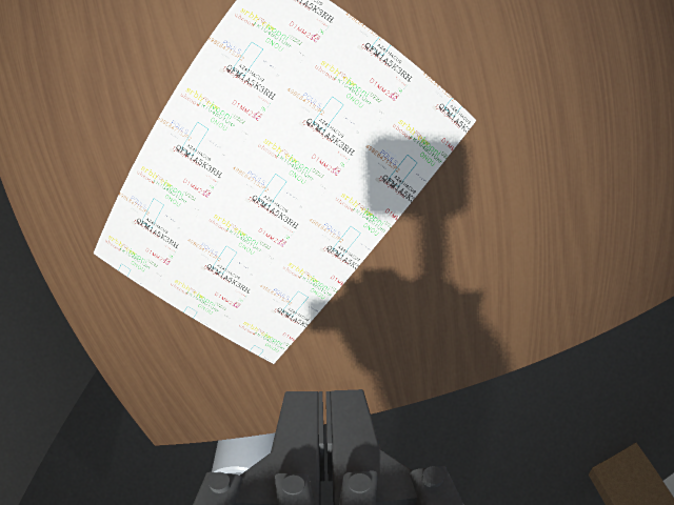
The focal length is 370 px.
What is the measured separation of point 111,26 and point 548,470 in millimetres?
2736

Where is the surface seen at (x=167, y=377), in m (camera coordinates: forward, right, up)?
(0.357, -0.183, -0.138)

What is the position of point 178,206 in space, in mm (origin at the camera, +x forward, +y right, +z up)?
(286, -132, 39)

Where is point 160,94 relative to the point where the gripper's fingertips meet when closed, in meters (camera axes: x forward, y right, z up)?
(0.154, -0.135, 0.170)

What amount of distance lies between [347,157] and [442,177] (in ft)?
0.271

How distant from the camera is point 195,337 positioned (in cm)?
33.9

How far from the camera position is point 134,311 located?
1.058 feet

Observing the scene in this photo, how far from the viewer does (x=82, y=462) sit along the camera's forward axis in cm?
148.1

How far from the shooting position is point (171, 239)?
0.297 metres

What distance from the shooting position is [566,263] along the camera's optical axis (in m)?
0.342

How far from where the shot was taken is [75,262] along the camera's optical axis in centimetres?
29.6

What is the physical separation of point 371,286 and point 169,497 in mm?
2104

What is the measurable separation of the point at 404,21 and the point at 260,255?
0.227 meters

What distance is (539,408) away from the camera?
4.953 ft

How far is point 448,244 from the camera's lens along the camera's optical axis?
1.053ft

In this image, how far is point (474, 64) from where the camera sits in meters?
0.260

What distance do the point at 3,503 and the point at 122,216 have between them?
1.612 feet

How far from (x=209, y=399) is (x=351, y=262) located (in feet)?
0.743

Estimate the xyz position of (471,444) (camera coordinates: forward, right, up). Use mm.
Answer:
(1554, 670, -933)
